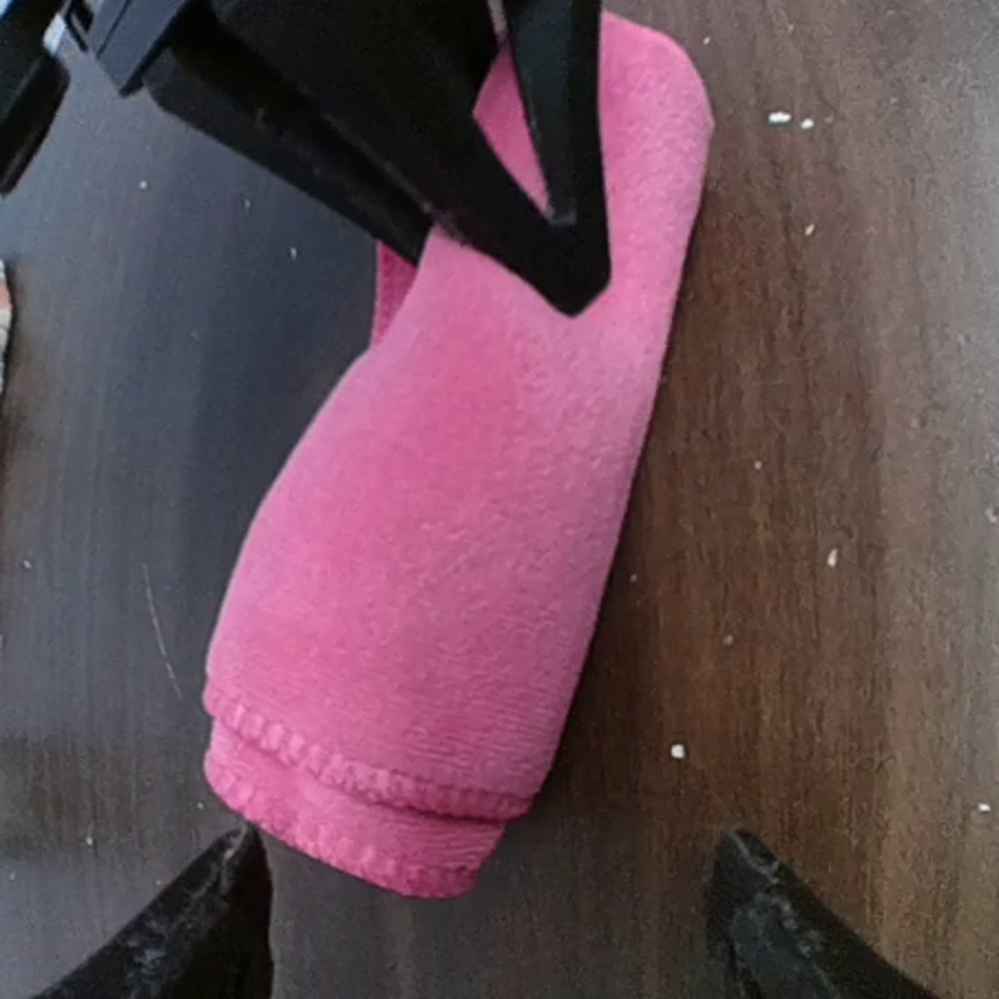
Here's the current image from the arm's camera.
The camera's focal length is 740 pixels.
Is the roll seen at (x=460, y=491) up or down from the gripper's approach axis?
up

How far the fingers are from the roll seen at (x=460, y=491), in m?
0.057

